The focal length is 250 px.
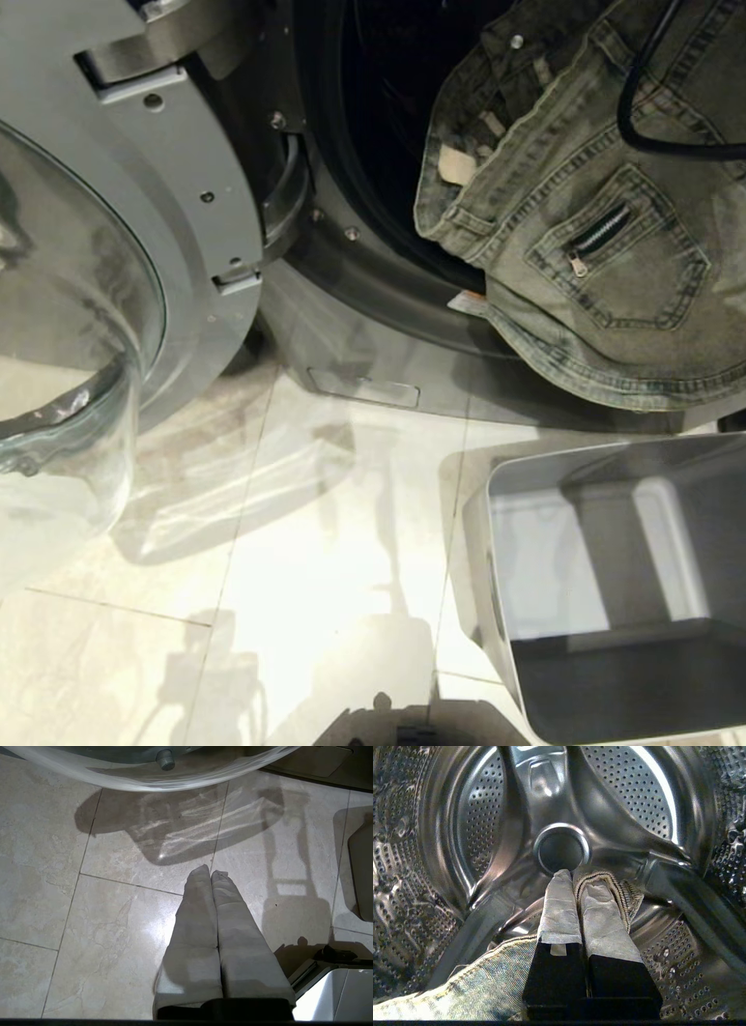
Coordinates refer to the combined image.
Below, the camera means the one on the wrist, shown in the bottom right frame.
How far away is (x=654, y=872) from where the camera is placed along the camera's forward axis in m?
0.541

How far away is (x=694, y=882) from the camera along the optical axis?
18.59 inches

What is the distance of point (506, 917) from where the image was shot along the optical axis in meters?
0.594

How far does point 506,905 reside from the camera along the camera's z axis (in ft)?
1.948

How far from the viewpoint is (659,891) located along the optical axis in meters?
0.530

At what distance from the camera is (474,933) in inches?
21.38

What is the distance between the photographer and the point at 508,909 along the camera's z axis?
0.597 metres
